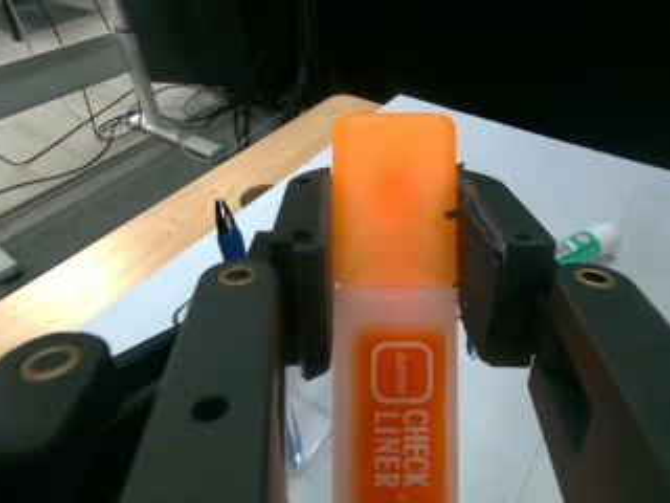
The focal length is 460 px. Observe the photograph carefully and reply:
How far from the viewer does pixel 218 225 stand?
0.214 metres

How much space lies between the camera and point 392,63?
1.309 meters

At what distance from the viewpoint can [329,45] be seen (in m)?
1.421

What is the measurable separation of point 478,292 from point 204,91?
2.243m

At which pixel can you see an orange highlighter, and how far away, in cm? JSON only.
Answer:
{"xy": [394, 304], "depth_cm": 9.3}

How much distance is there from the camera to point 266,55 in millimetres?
1688

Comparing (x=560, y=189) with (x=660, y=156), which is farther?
(x=660, y=156)

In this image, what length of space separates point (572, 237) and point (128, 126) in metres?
1.900

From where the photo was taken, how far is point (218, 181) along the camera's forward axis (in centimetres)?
49.9

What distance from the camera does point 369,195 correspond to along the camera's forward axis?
0.307ft

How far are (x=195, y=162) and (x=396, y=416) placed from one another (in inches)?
68.23

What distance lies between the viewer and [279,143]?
0.553m

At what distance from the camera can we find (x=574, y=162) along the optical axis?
0.469 m

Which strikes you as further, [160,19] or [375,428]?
[160,19]

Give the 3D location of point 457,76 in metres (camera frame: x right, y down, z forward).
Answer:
(0.330, -0.469, 1.200)

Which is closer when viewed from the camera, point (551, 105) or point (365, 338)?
point (365, 338)

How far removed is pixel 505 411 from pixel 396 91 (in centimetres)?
122.9

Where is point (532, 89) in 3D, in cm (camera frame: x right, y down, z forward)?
(49.2, -40.3, 109.8)
